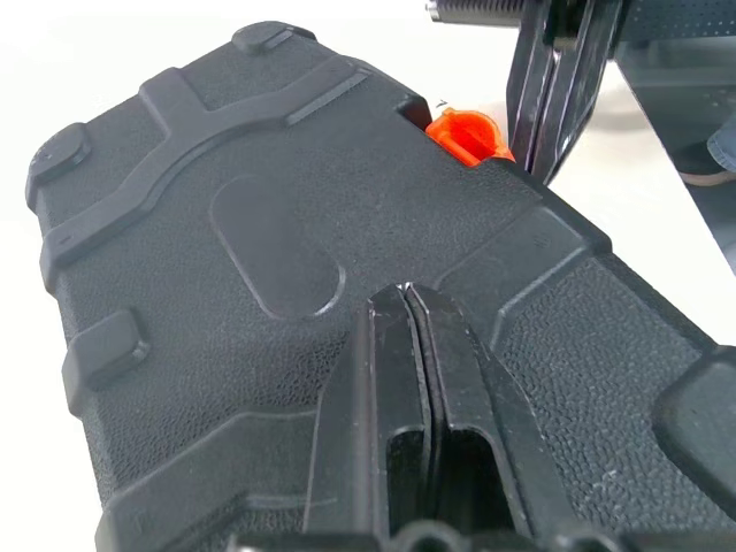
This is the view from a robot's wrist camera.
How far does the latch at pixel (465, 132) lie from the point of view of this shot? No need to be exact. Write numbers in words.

Six inches

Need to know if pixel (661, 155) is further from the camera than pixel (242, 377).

Yes

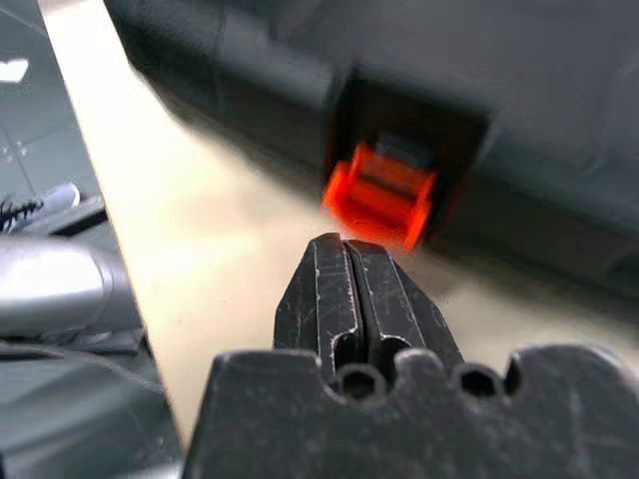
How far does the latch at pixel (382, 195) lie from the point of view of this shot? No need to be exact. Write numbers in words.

Four inches

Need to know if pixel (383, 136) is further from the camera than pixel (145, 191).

No

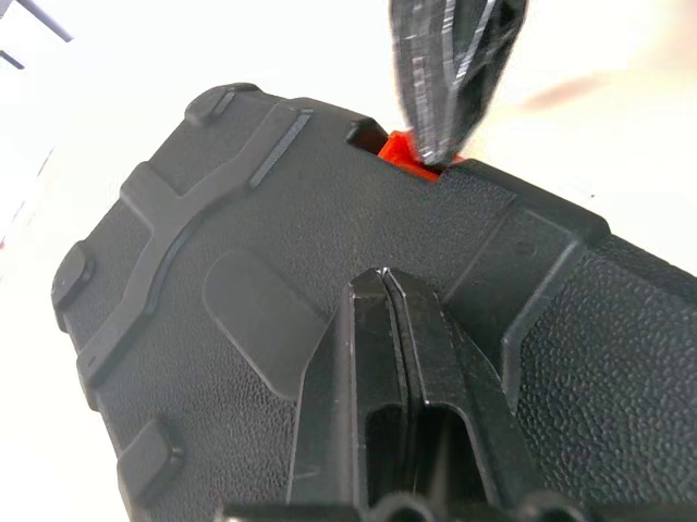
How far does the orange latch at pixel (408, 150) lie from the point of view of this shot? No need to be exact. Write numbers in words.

Five inches

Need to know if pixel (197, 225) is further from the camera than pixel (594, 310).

Yes

